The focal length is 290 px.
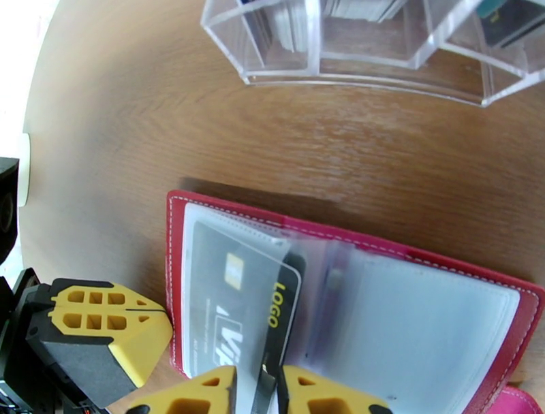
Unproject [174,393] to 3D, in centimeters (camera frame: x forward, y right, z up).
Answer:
(6.5, -2.6, -4.6)

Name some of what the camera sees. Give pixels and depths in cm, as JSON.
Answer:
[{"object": "tabletop", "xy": [341, 156], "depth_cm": 9.3}, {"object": "black credit card", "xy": [232, 306], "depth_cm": 10.7}, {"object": "open red card holder", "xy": [176, 286], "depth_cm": 13.0}]

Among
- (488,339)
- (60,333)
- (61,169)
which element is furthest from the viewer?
(61,169)

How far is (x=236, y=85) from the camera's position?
0.109m

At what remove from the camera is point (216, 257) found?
0.108 metres

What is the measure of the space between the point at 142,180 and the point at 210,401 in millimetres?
120

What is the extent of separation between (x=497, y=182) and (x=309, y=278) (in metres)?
0.072

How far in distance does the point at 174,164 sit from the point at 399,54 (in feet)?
0.361

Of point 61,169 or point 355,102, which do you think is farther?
point 61,169

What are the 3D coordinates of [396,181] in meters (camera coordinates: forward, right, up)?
(0.085, 0.041, 0.014)

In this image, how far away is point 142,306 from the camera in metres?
0.126

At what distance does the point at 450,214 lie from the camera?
7.7 cm

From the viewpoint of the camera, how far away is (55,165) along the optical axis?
218mm

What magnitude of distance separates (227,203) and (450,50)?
0.343 ft

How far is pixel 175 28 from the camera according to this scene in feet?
0.401

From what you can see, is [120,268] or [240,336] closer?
[240,336]

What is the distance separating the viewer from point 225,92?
112 millimetres

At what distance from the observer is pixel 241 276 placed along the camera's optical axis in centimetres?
10.3
